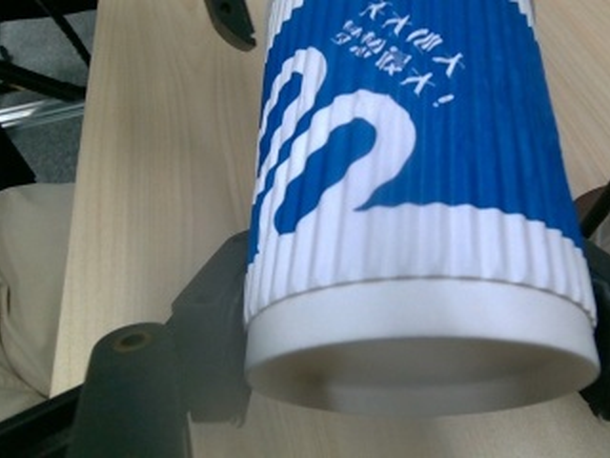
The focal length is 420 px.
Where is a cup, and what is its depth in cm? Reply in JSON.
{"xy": [420, 310], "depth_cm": 5.3}
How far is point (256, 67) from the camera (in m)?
0.271
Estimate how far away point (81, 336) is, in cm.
17.6
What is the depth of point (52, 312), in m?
0.271
